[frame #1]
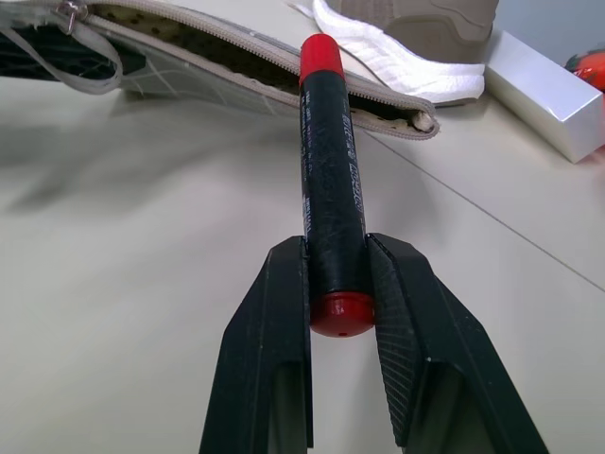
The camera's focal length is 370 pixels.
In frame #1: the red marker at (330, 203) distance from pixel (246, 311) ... 45 millimeters
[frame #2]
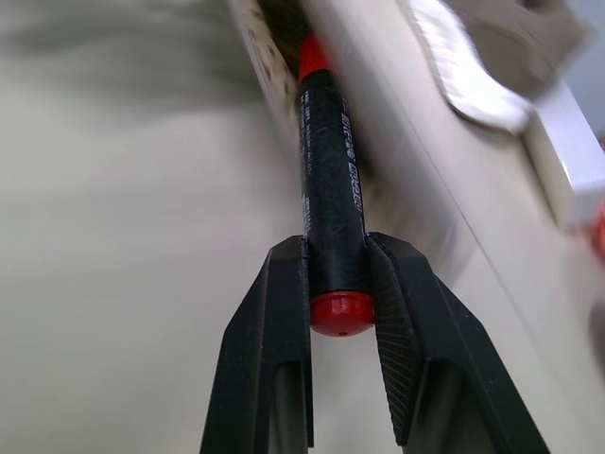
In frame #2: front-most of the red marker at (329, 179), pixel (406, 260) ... Pixel (406, 260)
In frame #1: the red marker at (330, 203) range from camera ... 102 millimeters
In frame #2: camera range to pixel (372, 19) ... 349 millimeters
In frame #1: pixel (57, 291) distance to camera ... 153 millimeters
